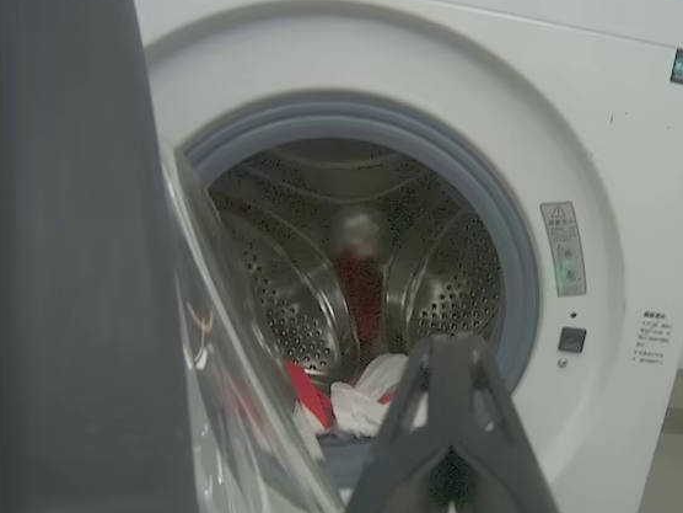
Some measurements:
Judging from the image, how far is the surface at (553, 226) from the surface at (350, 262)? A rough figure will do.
16 inches
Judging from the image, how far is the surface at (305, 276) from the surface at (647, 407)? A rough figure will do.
20 inches
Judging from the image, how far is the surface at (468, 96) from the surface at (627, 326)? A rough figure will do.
9 inches
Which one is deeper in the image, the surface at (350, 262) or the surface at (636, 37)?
the surface at (350, 262)
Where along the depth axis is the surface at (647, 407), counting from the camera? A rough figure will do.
19 inches
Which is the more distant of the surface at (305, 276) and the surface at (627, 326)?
the surface at (305, 276)
